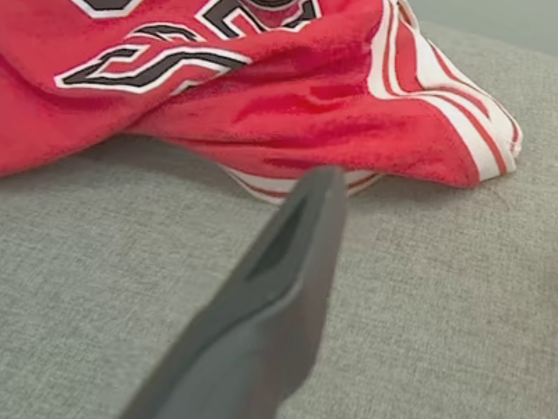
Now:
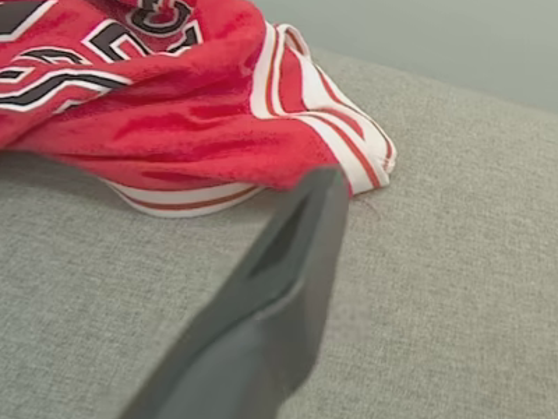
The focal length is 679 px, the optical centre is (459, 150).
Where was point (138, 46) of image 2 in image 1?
[252, 21]
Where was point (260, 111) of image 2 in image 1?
[378, 90]
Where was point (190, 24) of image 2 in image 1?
out of view
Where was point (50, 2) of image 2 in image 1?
out of view
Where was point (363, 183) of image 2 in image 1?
[490, 169]
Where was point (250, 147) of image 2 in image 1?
[373, 131]
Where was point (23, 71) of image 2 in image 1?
[137, 50]
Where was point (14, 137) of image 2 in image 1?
[131, 120]
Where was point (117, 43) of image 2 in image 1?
[231, 18]
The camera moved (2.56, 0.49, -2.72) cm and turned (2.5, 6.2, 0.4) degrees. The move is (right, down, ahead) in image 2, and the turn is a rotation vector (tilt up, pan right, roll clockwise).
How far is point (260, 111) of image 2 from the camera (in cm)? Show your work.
In image 1: (378, 90)
Lens distortion: small
Without the rotation = (378, 90) rotated by (-2.5, -6.2, -0.4) degrees = (302, 120)
Disparity in x = 302 - 260 = 42 px
Pixels from centre = 302 - 459 = -157 px
Depth = (focal length * move right - pixels from centre * move ahead) / disparity = (679 * 2.56 - (-157) * (-2.72)) / 42 = (1738.24 - 427.04) / 42 = 1311.2 / 42 = 31.2 cm
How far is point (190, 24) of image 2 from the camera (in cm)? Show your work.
In image 1: out of view, so can't triangulate
Estimated depth ~ 27.6 cm
